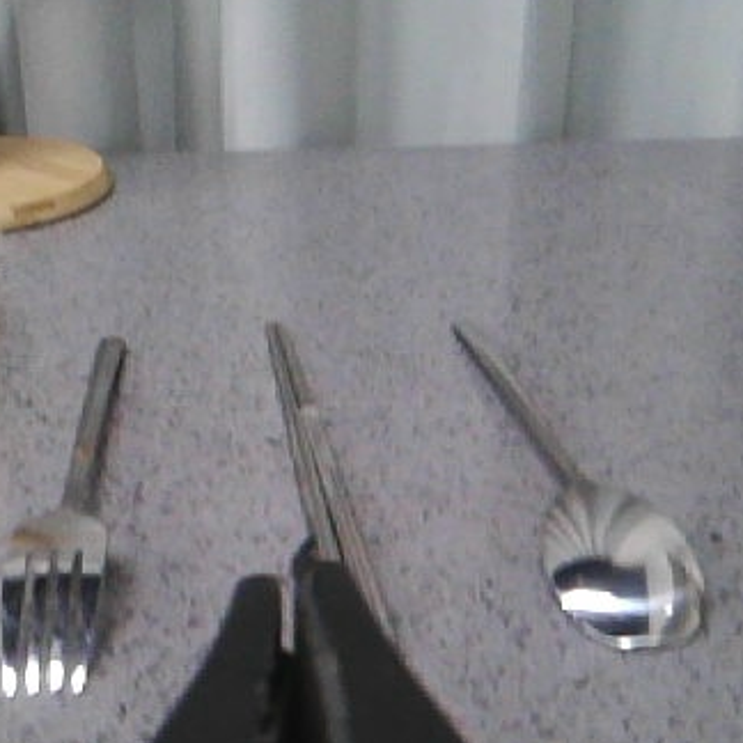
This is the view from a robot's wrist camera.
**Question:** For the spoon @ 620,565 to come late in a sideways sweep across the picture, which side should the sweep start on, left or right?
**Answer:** left

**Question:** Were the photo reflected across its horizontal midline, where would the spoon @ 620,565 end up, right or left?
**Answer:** right

